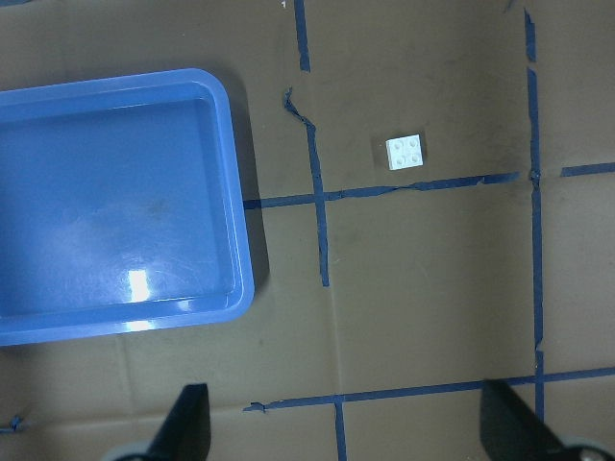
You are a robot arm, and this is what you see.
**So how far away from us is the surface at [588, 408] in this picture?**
Approx. 53.1 centimetres.

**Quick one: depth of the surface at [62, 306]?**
Approx. 51.0 centimetres.

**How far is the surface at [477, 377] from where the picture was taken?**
Approx. 52.4 centimetres.

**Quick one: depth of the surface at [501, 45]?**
Approx. 46.8 centimetres.

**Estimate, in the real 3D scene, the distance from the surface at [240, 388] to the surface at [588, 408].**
Approx. 41.8 centimetres.

